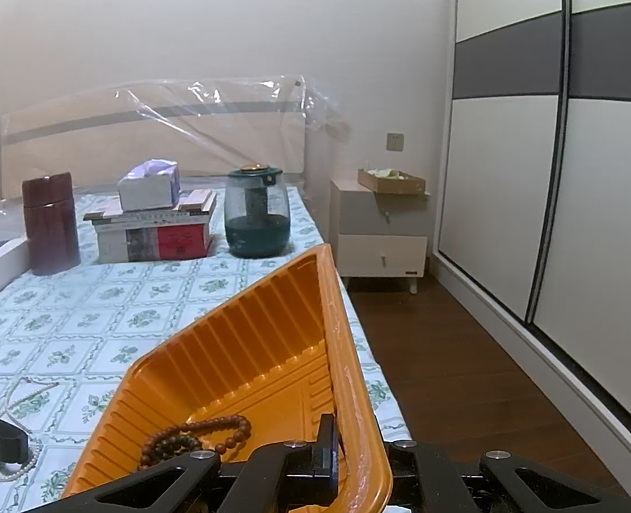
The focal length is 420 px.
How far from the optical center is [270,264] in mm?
762

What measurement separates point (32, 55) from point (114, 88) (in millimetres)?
600

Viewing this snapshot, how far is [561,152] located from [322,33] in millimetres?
1276

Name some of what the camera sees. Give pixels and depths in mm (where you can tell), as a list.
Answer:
- orange plastic tray [257, 350]: 346 mm
- pearl necklace [4, 478]
- nightstand [381, 236]: 1877 mm
- beads [194, 438]: 260 mm

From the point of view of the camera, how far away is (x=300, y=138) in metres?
1.952

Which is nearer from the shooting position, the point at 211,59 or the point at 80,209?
the point at 80,209

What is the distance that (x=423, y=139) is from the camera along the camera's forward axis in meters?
2.102

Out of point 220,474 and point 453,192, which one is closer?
point 220,474

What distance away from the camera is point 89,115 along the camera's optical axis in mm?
1811

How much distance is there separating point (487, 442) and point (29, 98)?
254.8 cm

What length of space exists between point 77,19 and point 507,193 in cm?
222.6

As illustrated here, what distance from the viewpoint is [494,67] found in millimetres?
1562

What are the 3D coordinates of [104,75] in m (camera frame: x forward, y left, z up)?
(1.811, 1.054, 0.939)

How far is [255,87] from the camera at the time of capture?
1897mm

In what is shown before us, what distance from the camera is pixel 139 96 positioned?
1.833 meters

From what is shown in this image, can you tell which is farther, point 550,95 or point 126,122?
point 126,122

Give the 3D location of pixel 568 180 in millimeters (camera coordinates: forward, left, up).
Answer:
(1176, -795, 273)

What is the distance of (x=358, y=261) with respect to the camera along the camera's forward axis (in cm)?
190.5
